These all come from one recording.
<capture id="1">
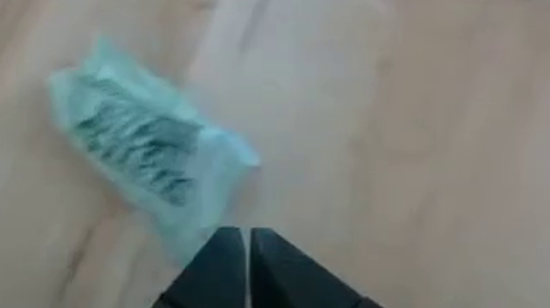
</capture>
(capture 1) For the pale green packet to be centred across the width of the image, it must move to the right.
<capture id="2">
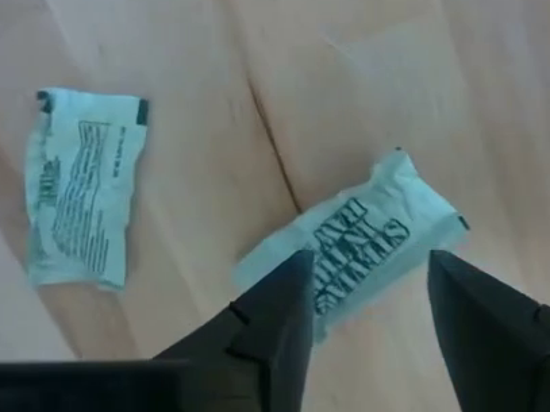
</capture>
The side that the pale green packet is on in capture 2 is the right.
